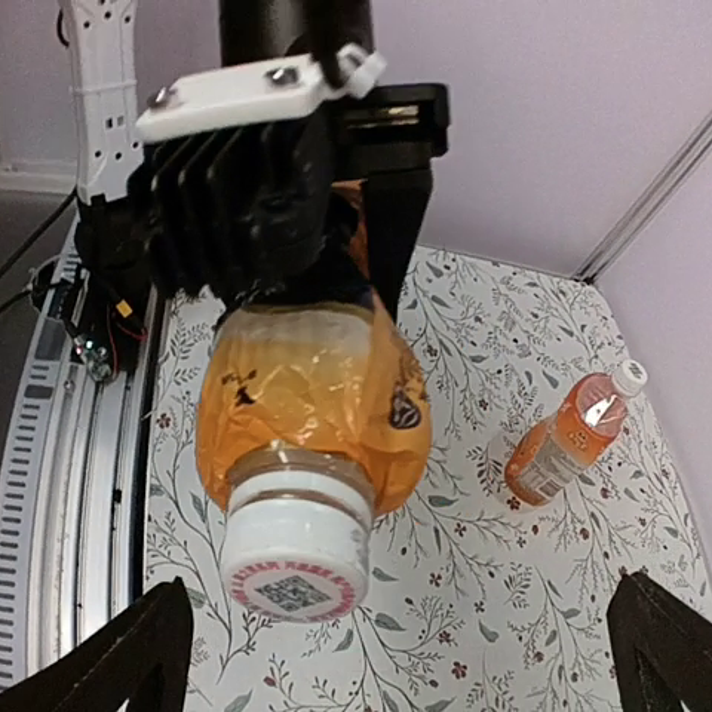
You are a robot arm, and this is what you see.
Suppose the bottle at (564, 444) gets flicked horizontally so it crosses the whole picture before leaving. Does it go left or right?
left
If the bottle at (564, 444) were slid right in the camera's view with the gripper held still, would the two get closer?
no
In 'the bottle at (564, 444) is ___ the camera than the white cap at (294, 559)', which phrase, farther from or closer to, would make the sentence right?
farther from
